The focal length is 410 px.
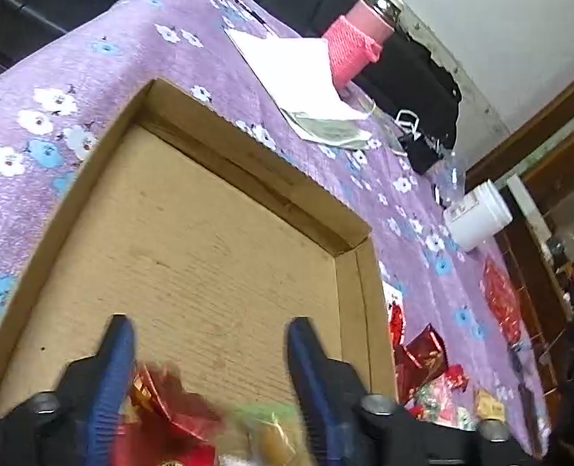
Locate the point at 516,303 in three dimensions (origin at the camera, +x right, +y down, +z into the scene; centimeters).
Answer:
(46.0, 13.5, 70.7)

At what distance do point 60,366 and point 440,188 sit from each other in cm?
73.1

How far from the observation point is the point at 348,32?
536 mm

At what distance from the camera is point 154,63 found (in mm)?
295

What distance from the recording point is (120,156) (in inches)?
8.68

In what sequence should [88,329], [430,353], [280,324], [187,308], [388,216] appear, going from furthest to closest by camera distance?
[388,216] → [430,353] → [280,324] → [187,308] → [88,329]

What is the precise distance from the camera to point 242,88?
0.378 meters

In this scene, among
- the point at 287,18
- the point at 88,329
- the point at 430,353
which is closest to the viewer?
the point at 88,329

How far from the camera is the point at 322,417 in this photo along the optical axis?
0.077 meters

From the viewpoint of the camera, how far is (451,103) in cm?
166.8

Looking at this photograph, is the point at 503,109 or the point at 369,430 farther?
the point at 503,109

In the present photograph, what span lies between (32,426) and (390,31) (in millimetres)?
621

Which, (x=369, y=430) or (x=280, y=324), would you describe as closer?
(x=369, y=430)

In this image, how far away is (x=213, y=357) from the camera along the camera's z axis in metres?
0.191

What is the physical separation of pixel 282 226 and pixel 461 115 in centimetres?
193.8

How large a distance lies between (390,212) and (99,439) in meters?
0.452

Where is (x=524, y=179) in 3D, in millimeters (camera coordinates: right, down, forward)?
(1052, -222, 1553)

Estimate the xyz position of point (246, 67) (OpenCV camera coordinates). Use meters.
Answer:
(-0.040, -0.187, 0.434)

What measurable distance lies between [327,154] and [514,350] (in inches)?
19.73

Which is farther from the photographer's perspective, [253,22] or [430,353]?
[253,22]

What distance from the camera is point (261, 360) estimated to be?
0.214 m

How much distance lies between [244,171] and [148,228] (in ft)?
0.310

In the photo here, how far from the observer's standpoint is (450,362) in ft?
1.338
